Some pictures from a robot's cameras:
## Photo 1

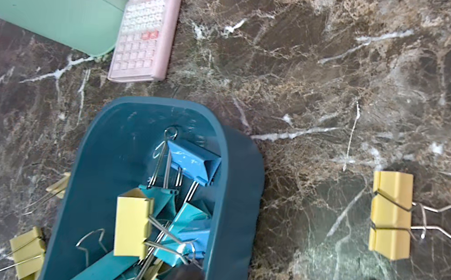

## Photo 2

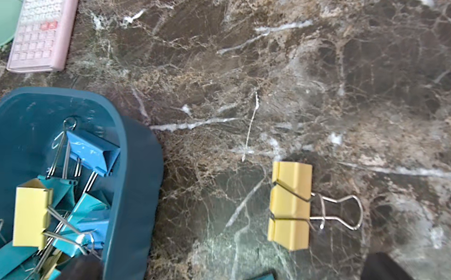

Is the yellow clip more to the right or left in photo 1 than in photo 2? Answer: right
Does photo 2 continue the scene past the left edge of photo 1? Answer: no
